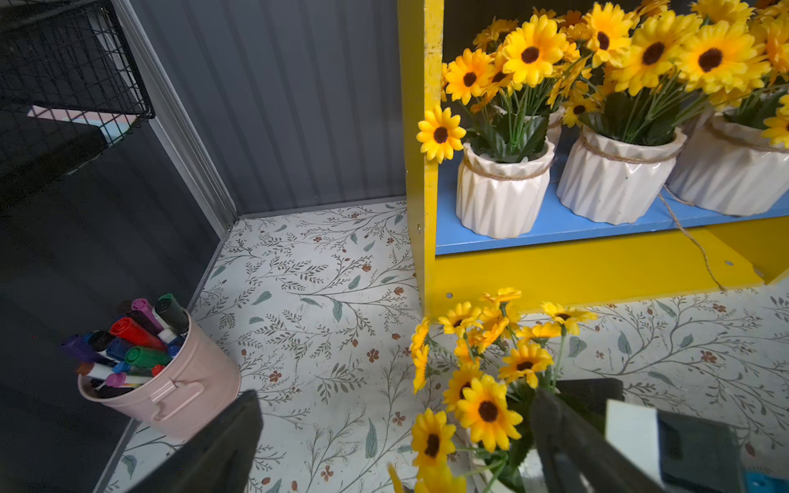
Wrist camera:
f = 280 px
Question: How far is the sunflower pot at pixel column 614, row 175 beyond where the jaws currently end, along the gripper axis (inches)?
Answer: The sunflower pot at pixel column 614, row 175 is 8 inches ahead.

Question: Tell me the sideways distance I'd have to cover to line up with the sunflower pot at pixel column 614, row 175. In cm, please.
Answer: 21 centimetres to the right, roughly.

